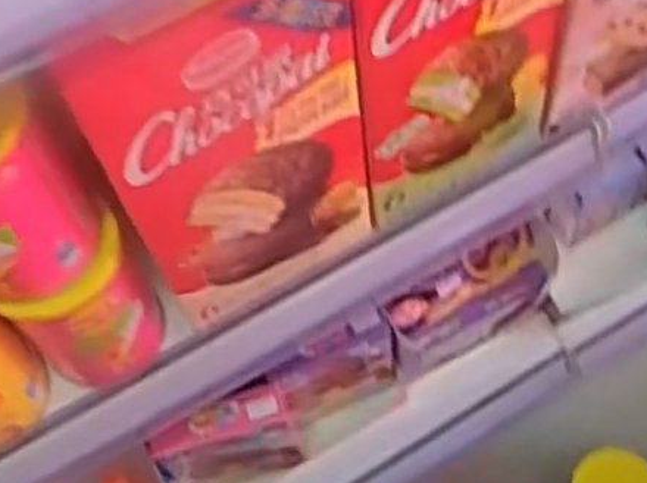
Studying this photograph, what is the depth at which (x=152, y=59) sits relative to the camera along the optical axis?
0.365m

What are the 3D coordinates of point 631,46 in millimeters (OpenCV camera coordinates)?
(172, -109, 542)

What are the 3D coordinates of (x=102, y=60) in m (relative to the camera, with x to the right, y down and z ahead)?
(-0.080, -0.065, 0.357)

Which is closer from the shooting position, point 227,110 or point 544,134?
point 227,110

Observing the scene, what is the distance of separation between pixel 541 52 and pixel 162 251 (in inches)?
8.73

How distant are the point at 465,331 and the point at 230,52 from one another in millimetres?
519

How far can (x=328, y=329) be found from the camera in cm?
73.6

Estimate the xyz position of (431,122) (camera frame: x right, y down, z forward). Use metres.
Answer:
(0.056, -0.062, 0.508)

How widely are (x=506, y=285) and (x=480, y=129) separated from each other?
33.5 centimetres

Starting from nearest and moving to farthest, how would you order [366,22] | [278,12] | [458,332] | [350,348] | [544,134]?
[278,12], [366,22], [544,134], [350,348], [458,332]

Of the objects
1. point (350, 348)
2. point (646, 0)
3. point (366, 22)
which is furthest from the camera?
point (350, 348)

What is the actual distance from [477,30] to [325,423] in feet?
1.610

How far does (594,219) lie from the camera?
2.952ft

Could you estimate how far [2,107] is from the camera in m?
0.374

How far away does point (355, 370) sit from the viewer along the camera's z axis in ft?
2.634

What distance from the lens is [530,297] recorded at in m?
0.855

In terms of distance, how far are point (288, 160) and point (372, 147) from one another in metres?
0.055

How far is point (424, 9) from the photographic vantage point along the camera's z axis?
42.4 centimetres

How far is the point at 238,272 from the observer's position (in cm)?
52.2

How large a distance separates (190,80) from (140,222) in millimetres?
86

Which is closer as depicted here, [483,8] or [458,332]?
[483,8]

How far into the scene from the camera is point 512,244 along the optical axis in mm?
840
